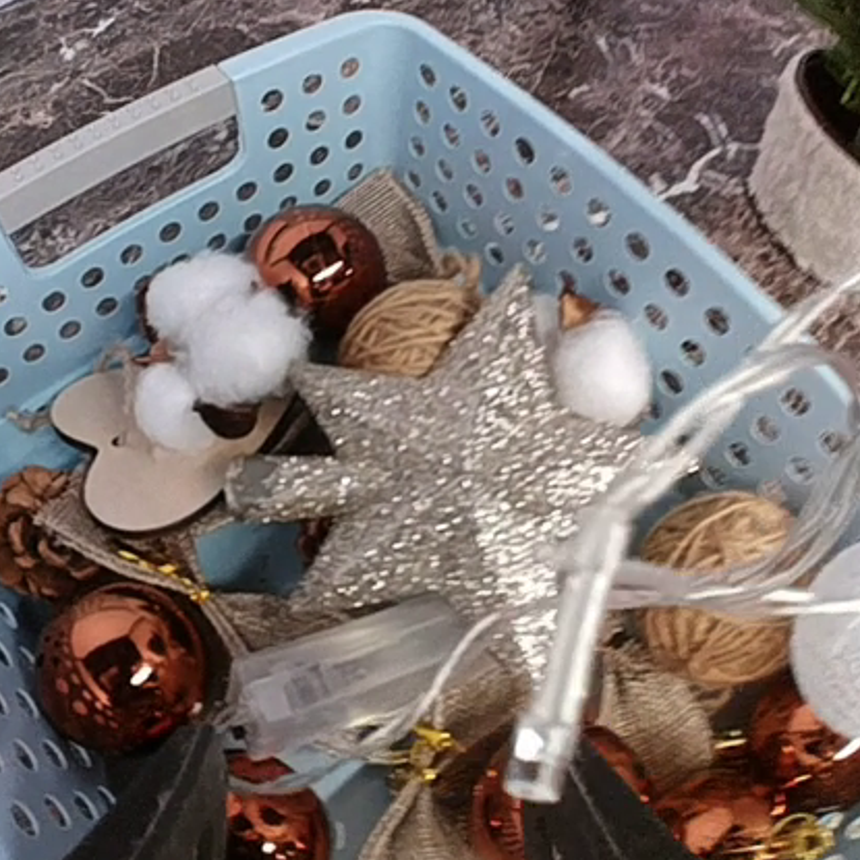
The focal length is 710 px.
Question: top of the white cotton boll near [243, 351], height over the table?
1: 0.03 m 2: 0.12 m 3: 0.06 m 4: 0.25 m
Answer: 3

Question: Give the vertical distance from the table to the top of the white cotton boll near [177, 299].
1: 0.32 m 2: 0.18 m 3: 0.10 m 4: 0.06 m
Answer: 4

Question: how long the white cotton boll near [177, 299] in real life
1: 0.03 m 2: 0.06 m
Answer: 1

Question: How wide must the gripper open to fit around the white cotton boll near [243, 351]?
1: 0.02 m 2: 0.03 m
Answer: 2

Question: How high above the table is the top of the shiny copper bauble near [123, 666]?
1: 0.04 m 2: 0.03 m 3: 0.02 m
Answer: 1

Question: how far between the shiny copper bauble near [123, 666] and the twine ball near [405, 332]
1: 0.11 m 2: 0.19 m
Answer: 1

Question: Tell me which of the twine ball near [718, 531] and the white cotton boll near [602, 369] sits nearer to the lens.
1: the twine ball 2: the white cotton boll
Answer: 1

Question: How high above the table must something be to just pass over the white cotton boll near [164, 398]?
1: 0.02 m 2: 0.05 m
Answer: 2

